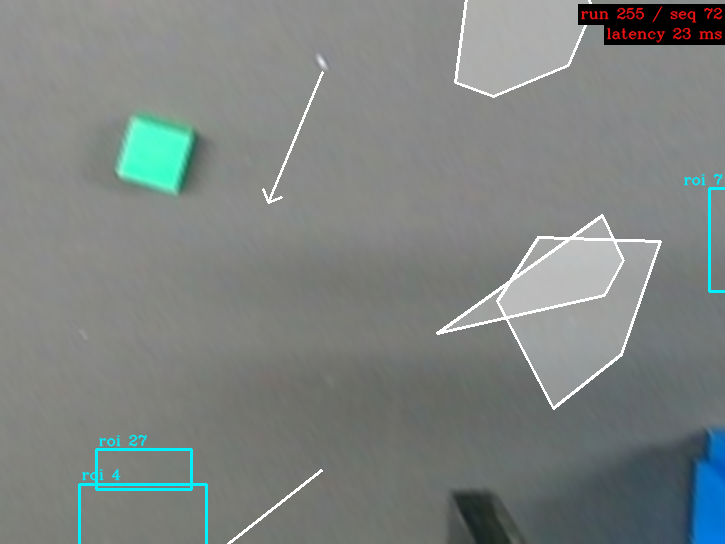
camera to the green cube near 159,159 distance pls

56.0 centimeters

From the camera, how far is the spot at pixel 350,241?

60.2 centimeters

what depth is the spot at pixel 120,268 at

58.8 centimeters

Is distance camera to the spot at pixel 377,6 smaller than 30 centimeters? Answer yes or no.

No

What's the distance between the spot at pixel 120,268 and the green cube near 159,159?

7.7 centimeters

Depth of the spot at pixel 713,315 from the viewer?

64.3 centimeters

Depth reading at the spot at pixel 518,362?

63.5 centimeters

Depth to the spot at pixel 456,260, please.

61.3 centimeters

